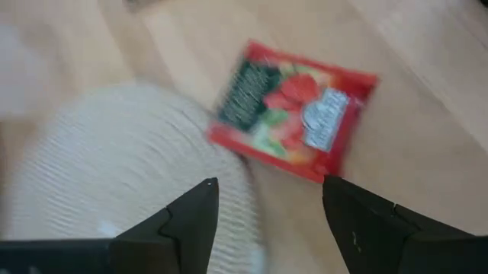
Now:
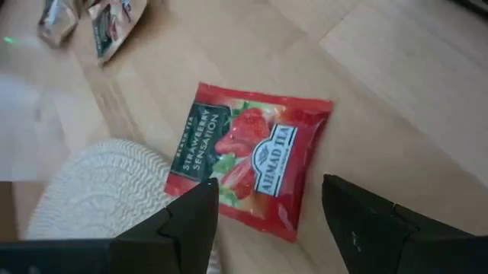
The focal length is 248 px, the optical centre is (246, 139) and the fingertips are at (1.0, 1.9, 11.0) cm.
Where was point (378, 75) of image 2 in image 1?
[422, 62]
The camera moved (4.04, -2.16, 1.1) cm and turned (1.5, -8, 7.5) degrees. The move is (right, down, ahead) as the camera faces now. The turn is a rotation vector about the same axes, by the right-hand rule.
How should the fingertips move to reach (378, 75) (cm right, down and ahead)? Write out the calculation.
Match in image 1: (422, 62)
Lens distortion: small
Without the rotation = (422, 62) rotated by (-1.5, 8, -7.5) degrees = (465, 33)
Parallax in x = 465 − 378 = 87 px
Pixels from centre = 465 − 246 = 219 px
Depth = (focal length × move right − pixels from centre × move ahead) / parallax = (248 × 4.04 − 219 × 1.1) / 87 = (1001.92 − 240.9) / 87 = 761.02 / 87 = 8.7 cm
Right of the camera = (x − centre x) × depth / focal length = (378 − 246) × 8.7 / 248 = 4.6 cm
Down from the camera = (y − centre y) × depth / focal length = (75 − 139) × 8.7 / 248 = -2.2 cm
From the fingertips = (right, down, depth) − fingertips = (4.6, -2.2, 8.7) − (1.0, 1.9, 11.0) = (3.6, -4.1, -2.3) cm
If I closed now, would that point be between the fingertips? no
